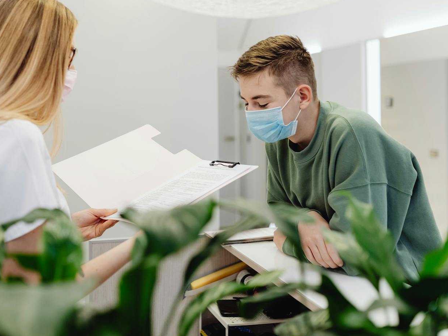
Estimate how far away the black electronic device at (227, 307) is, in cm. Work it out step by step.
Edges: (218, 307), (238, 307)
Real size ≈ 6.2 cm
Apparent size = 238 − 218 = 20 px
Focal length ≈ 470 px
Depth = focal length × real size ÷ apparent size = 470 × 6.2 ÷ 20 = 145.7 cm
